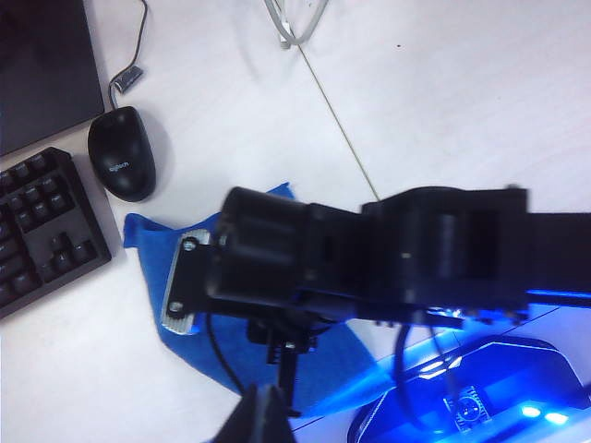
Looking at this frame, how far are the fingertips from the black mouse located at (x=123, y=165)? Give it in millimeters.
My estimate: 396 millimeters.
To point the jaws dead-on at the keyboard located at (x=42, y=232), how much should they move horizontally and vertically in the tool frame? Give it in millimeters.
It's 260 millimeters left and 138 millimeters down.
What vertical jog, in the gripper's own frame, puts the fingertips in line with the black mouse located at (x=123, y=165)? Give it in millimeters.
It's 80 millimeters down in the gripper's frame.
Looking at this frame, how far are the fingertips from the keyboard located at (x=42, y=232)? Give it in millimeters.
My estimate: 424 millimeters.
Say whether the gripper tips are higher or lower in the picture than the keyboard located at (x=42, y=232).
The gripper tips are lower in the picture.
